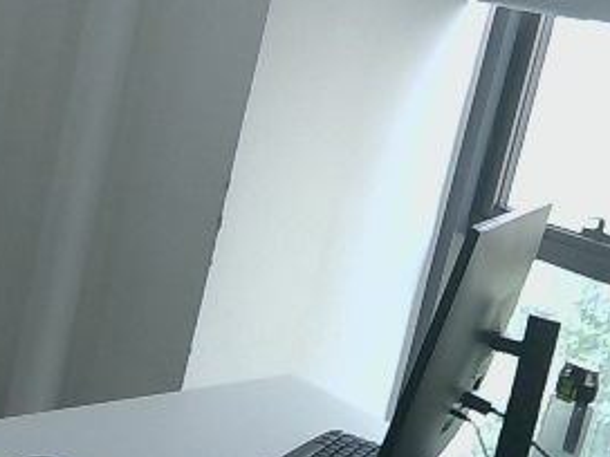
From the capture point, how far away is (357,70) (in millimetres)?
2619

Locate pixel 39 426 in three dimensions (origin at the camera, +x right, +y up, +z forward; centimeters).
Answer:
(-35.2, -26.6, 144.8)

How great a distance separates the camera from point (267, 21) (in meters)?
2.31

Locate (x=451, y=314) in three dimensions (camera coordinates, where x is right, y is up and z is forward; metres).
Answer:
(0.143, -0.085, 1.013)

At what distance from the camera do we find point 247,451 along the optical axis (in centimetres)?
149.9

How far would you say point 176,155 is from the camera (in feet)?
8.07

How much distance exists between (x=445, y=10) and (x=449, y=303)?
1988 mm

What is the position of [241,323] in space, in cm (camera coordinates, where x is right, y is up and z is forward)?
(-15.2, -23.1, 256.2)

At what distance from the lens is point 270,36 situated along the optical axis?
2331mm

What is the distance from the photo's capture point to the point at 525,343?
3.967ft

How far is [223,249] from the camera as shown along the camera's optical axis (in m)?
2.43

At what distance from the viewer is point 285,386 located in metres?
1.80

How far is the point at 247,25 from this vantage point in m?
2.33
